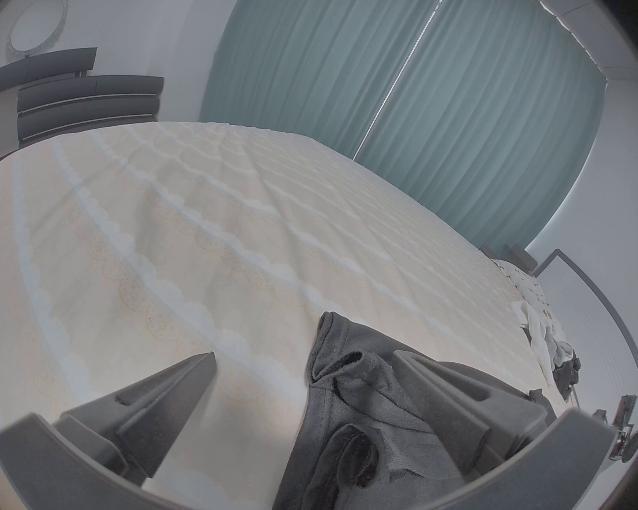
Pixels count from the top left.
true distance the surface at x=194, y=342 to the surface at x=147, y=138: 16 inches.
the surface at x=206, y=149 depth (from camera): 12 inches.
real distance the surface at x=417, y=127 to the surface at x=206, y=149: 57 inches.
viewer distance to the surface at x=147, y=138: 10 inches.
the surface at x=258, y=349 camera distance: 4 inches.
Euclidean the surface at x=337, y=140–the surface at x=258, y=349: 63 inches.
